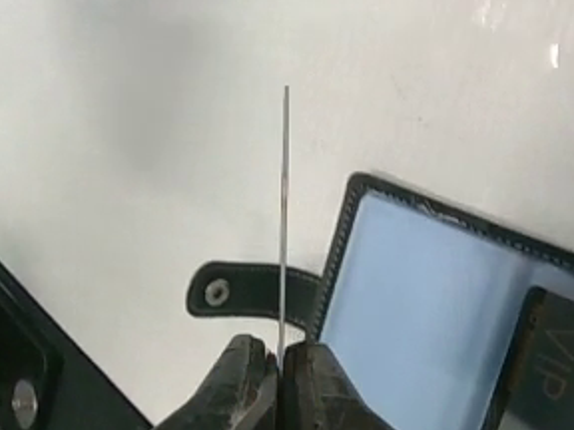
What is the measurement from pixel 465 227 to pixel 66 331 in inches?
10.65

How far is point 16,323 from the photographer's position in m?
0.46

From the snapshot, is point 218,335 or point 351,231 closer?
point 351,231

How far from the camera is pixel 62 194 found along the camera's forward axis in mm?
440

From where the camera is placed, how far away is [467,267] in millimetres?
227

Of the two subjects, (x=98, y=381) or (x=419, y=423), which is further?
(x=98, y=381)

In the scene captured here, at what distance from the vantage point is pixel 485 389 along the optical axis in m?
0.22

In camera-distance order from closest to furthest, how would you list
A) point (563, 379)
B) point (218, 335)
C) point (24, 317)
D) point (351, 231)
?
point (563, 379), point (351, 231), point (218, 335), point (24, 317)

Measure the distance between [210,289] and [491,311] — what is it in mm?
94

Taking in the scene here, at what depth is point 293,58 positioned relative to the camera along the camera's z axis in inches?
11.79

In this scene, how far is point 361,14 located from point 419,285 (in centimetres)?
9.8

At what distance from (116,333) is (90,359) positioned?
3.2 cm

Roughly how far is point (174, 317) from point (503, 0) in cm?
19.6

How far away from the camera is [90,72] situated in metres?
0.42

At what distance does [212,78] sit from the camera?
33.9 centimetres

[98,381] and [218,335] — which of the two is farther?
[98,381]

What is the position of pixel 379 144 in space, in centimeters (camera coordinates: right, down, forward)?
(3.1, -2.3, 26.3)

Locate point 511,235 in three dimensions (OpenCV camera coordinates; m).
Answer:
(0.063, 0.006, 0.220)

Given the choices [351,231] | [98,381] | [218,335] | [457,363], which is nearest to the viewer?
[457,363]

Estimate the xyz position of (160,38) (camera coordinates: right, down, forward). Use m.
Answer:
(-0.059, -0.082, 0.372)

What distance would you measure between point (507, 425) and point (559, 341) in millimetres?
28

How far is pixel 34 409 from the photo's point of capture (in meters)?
0.43

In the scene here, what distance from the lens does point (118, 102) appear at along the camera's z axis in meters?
0.40
